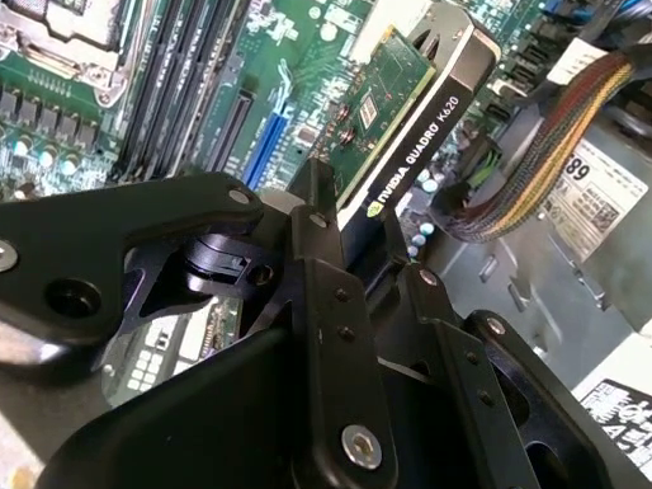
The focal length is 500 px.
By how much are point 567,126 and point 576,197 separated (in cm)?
3.6

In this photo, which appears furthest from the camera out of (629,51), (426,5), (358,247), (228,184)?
(426,5)

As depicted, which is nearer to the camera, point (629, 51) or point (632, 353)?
point (632, 353)

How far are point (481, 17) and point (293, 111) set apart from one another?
10.7cm

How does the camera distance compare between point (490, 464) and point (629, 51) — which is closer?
point (490, 464)

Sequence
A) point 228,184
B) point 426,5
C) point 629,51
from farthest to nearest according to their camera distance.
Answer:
point 426,5 → point 629,51 → point 228,184

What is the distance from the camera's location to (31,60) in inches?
9.82

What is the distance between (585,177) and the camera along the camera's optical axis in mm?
219

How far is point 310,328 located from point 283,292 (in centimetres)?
2.0

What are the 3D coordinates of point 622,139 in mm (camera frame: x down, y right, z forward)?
(-45, 125, 210)

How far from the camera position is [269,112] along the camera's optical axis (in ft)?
0.885

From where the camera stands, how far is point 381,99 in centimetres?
13.6

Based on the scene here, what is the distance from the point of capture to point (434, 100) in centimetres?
11.7

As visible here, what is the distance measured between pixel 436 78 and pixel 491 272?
160 millimetres

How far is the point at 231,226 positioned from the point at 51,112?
21.2cm

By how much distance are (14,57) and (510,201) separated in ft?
0.833

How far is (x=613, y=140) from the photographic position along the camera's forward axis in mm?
212

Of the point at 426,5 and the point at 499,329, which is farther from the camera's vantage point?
the point at 426,5

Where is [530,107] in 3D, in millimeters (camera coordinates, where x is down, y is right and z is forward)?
(-70, 105, 252)

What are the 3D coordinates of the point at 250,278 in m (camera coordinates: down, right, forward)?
(0.008, -0.017, 0.112)

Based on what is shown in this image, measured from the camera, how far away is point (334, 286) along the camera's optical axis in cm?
9.4

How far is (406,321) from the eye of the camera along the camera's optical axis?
0.112 meters

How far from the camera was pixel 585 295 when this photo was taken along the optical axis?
195 millimetres
